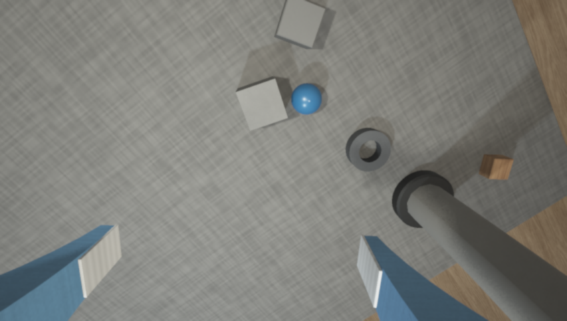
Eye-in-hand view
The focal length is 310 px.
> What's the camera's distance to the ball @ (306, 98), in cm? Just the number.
37.5
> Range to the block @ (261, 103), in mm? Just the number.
362
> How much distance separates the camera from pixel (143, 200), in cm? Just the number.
43.8
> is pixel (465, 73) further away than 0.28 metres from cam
Yep
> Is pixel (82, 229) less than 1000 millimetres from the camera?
Yep
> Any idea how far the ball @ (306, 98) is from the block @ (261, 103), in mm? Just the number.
56
